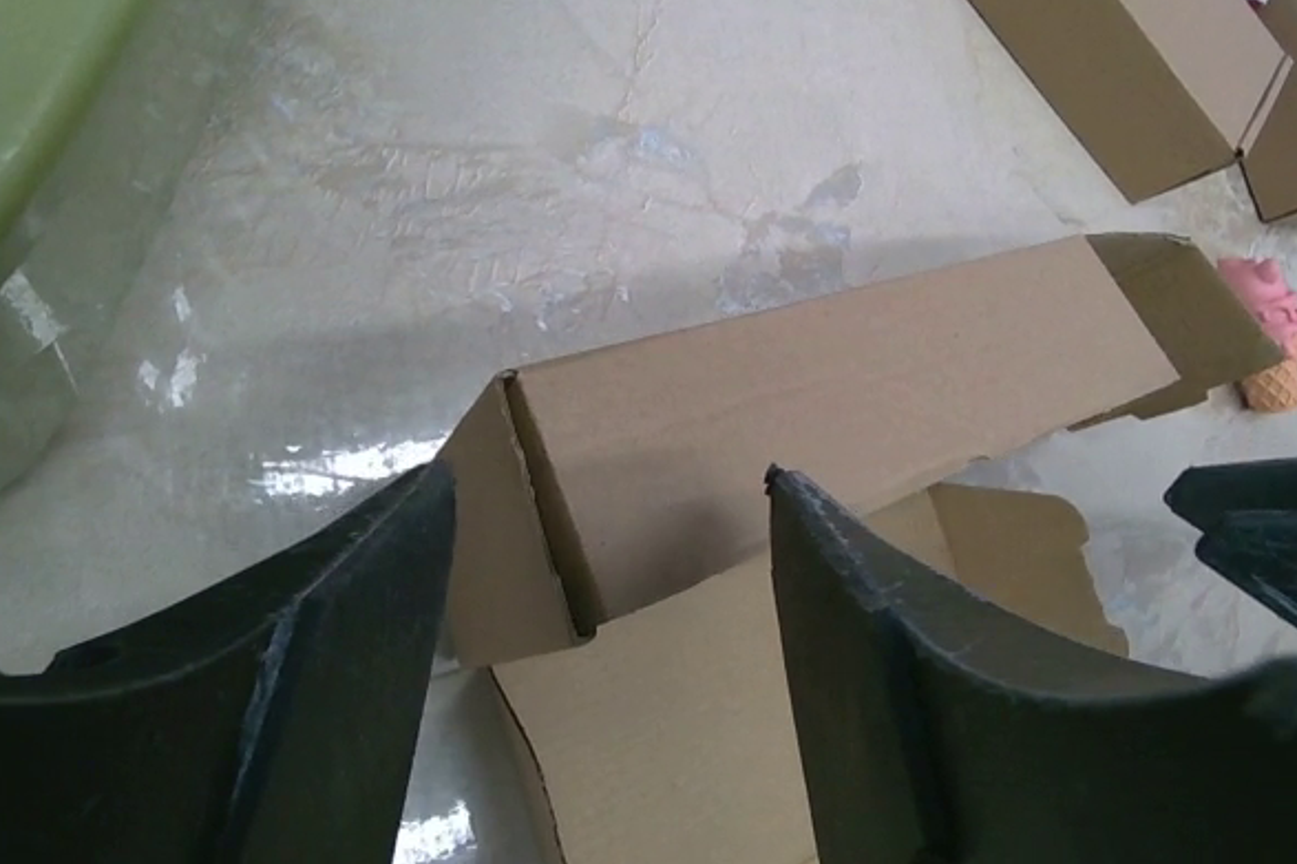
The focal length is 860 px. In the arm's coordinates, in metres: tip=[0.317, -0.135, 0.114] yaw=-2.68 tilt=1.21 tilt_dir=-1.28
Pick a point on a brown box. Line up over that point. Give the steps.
Brown box: at (610, 467)
Spot straight below the gripper: (598, 489)
Offset right in the image ≈ 0.002 m
Offset up in the image ≈ 0.004 m
Image right, in the arm's axes = (cos(yaw), sin(yaw)) = (cos(-2.68), sin(-2.68)) = (-0.895, -0.445)
Image up, in the arm's axes = (-sin(yaw), cos(yaw)) = (0.445, -0.895)
Move = offset right × image right + offset up × image up = 0.002 × (-0.895, -0.445) + 0.004 × (0.445, -0.895) = (0.000, -0.004) m
New position = tip + move = (0.317, -0.135) + (0.000, -0.004) = (0.317, -0.139) m
Length of the move = √(0.000² + (-0.004)²) = 0.004 m
Lined up already (within 0.02 m)? 0.004 < 0.02, so yes
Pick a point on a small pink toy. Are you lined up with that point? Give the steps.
Small pink toy: at (1273, 390)
Spot straight below the gripper: (598, 489)
Offset right in the image ≈ 0.367 m
Offset up in the image ≈ 0.083 m
Image right, in the arm's axes = (cos(yaw), sin(yaw)) = (cos(-2.68), sin(-2.68)) = (-0.895, -0.445)
Image up, in the arm's axes = (-sin(yaw), cos(yaw)) = (0.445, -0.895)
Move = offset right × image right + offset up × image up = 0.367 × (-0.895, -0.445) + 0.083 × (0.445, -0.895) = (-0.292, -0.238) m
New position = tip + move = (0.317, -0.135) + (-0.292, -0.238) = (0.025, -0.373) m
Length of the move = √((-0.292)² + (-0.238)²) = 0.377 m
Lined up (within 0.02 m)? 0.377 ≥ 0.02, so no
